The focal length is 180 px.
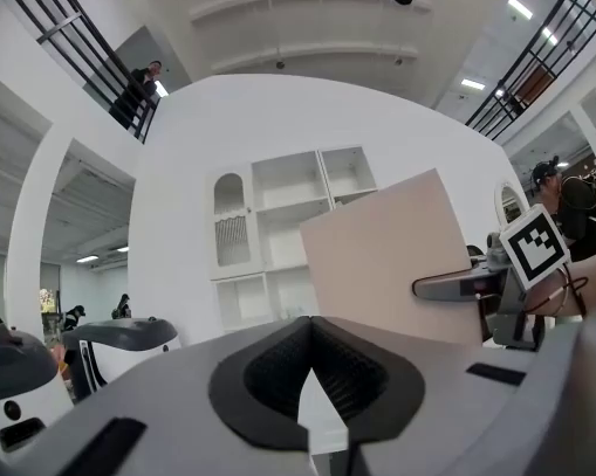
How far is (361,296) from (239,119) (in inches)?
66.16

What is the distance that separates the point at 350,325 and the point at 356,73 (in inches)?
196.43

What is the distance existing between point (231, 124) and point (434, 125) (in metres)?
1.882

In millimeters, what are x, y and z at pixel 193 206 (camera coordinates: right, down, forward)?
(-766, -225, 1200)

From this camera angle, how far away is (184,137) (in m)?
1.368

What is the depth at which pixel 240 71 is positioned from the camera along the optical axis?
2858 mm

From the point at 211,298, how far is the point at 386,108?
82.48 inches

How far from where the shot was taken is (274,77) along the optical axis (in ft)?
4.770

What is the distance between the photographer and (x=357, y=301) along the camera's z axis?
0.824 feet

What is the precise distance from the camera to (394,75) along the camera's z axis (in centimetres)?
292.8

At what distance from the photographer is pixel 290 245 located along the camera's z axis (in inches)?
42.64

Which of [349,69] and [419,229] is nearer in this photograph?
[419,229]

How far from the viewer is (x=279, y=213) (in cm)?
97.3

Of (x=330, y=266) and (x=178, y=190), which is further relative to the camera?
(x=178, y=190)

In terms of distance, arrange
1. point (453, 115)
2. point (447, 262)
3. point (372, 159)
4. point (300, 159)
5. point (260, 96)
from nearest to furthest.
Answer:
point (447, 262) → point (300, 159) → point (372, 159) → point (260, 96) → point (453, 115)

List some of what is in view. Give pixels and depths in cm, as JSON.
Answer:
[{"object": "shelf", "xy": [290, 212], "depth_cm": 99.0}]

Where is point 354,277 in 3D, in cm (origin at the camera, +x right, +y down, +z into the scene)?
(8.5, 6.1, 25.7)

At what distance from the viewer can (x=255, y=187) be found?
0.979 m
